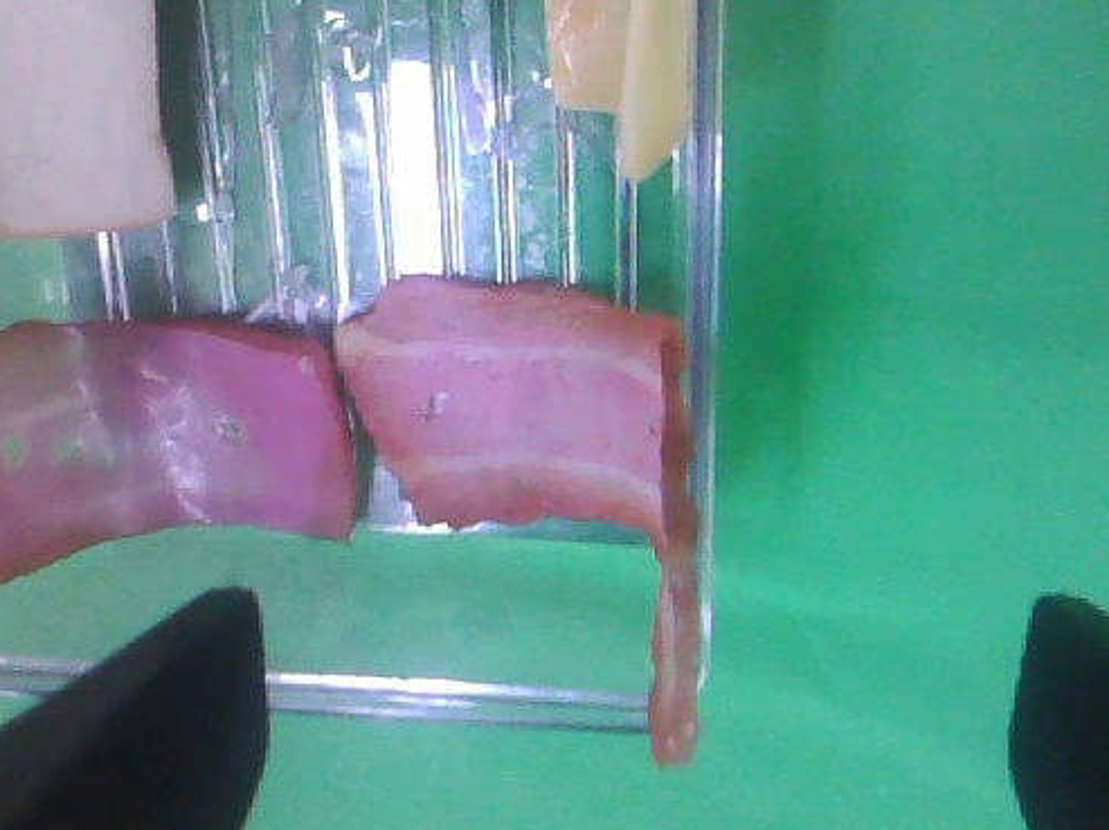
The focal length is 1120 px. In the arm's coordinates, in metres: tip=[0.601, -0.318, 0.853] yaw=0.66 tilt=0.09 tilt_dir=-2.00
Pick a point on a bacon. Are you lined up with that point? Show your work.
Bacon: pixel (75, 437)
Going straight down, the gripper lands at: (662, 489)
Gap right in the image ~ -0.108 m
Gap up in the image ~ -0.015 m, after correcting for the viewing angle (in raw pixels, the point is above the landing spot)
Image right, in the arm's axes = (cos(yaw), sin(yaw)) = (cos(0.66), sin(0.66)) = (0.790, 0.613)
Image up, in the arm's axes = (-sin(yaw), cos(yaw)) = (-0.613, 0.790)
Move = gap right * image right + gap up * image up = -0.108 * (0.790, 0.613) + (-0.015) * (-0.613, 0.790) = (-0.076, -0.078) m
Target = tip + move = (0.601, -0.318) + (-0.076, -0.078) = (0.525, -0.396) m
Distance to move = sqrt((-0.076)**2 + (-0.078)**2) = 0.109 m
Lined up (within 0.02 m)? 0.109 >= 0.02, so no
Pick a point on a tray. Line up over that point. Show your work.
Tray: pixel (365, 127)
Going straight down, the gripper lands at: (662, 489)
Gap right in the image ~ -0.057 m
Gap up in the image ~ 0.038 m
Image right, in the arm's axes = (cos(yaw), sin(yaw)) = (cos(0.66), sin(0.66)) = (0.790, 0.613)
Image up, in the arm's axes = (-sin(yaw), cos(yaw)) = (-0.613, 0.790)
Move = gap right * image right + gap up * image up = -0.057 * (0.790, 0.613) + 0.038 * (-0.613, 0.790) = (-0.068, -0.005) m
Target = tip + move = (0.601, -0.318) + (-0.068, -0.005) = (0.533, -0.323) m
Distance to move = sqrt((-0.068)**2 + (-0.005)**2) = 0.068 m
Already lined up (within 0.02 m)? 0.068 >= 0.02, so no
